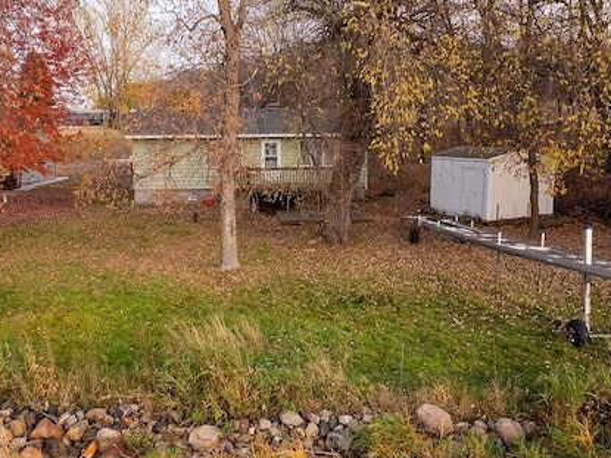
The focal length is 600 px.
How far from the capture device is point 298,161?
19536mm

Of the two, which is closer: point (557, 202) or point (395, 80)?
point (395, 80)

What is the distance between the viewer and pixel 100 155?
44.3 ft

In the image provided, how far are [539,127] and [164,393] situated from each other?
8.86 meters

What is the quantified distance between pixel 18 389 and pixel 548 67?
1063 centimetres

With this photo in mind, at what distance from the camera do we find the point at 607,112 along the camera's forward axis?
11.2 metres

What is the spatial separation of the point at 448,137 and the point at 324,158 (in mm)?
12254

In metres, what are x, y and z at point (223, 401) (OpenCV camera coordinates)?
(-0.79, 1.62, 5.77)

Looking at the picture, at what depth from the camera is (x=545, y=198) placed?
17.3m

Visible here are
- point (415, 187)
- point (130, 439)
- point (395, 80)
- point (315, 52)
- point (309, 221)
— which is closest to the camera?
point (130, 439)

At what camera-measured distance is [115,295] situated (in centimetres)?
937

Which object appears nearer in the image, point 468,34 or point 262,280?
point 262,280

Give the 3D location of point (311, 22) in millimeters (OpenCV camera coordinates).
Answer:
(121, -4255, 12137)

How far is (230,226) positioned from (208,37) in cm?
366

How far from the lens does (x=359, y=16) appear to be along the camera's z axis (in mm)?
10379

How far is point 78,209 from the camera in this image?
20698mm

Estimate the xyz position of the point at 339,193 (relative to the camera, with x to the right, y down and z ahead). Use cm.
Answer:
(75, -80, 1349)

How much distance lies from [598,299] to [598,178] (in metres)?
10.5

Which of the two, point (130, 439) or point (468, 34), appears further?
point (468, 34)

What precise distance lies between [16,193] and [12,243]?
1189 cm

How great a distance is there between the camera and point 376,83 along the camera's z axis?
1004 centimetres

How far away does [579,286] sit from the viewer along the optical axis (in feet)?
32.8

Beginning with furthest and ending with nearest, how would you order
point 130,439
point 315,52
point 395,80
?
1. point 315,52
2. point 395,80
3. point 130,439
